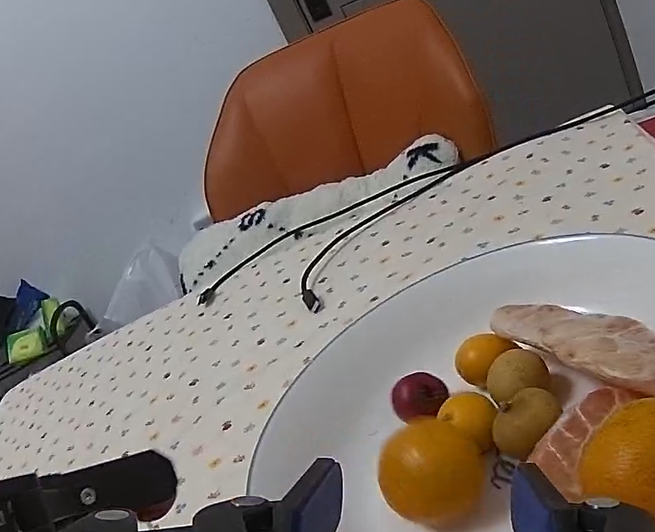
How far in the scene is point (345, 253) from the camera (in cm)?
50.3

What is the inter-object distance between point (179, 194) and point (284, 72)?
975 mm

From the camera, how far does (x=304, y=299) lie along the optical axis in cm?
44.6

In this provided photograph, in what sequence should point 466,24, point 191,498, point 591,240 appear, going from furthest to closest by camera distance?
point 466,24 → point 191,498 → point 591,240

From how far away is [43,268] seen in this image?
6.451 ft

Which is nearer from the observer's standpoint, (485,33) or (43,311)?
(485,33)

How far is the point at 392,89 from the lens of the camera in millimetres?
854

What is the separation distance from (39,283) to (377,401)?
198.4 centimetres

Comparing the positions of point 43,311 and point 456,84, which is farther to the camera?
point 43,311

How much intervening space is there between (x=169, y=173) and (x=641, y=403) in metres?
1.782

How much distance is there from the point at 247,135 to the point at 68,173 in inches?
43.80

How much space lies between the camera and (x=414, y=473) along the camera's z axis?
20.1 cm

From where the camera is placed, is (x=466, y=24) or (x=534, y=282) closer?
(x=534, y=282)

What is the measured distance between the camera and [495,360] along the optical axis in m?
0.243

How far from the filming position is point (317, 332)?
15.84 inches

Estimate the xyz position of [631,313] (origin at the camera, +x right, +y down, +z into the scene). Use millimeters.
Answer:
(128, 18, 241)

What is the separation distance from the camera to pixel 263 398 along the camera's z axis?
366mm

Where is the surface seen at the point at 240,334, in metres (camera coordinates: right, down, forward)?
(-0.065, 0.050, 0.464)

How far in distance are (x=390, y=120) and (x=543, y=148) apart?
1.345 ft

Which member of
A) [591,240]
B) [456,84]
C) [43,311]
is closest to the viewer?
[591,240]

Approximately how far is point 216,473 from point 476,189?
0.985 ft

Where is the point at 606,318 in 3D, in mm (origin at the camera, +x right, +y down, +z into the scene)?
(113, 20, 236)

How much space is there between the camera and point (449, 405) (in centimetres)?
22.8
